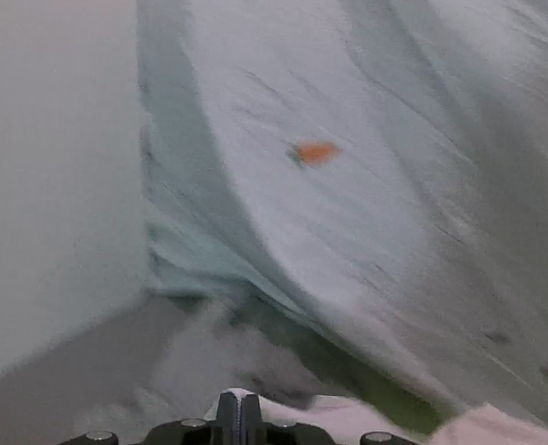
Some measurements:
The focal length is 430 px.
What's the distance from my viewpoint to the pale white garment at x=387, y=140? Round it. Answer: ~23 inches
What is the true 3D distance from pixel x=340, y=242 to the pale white garment at x=387, y=140? Round it. Answer: ~6 inches
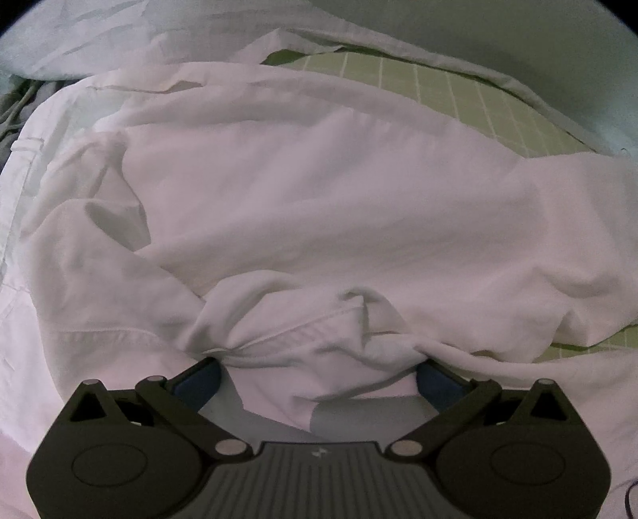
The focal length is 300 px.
What's the distance from my viewpoint to the green gridded mat at x=459, y=96? Round it. Answer: ~10 inches
What is the true 3D distance from the green gridded mat at x=459, y=96 to pixel x=213, y=48? Round it. Answer: ~11 inches
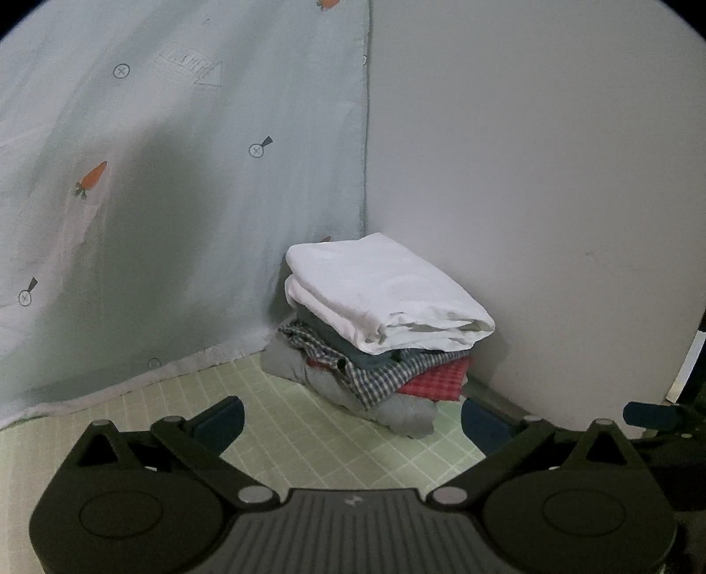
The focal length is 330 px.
What's the distance from my viewpoint to the green checked mat at x=309, y=442? Round it. Answer: ~17 inches
What is the true 3D distance from pixel x=77, y=280 to the green checked mat at x=309, y=442? Round it. Answer: ~18 inches
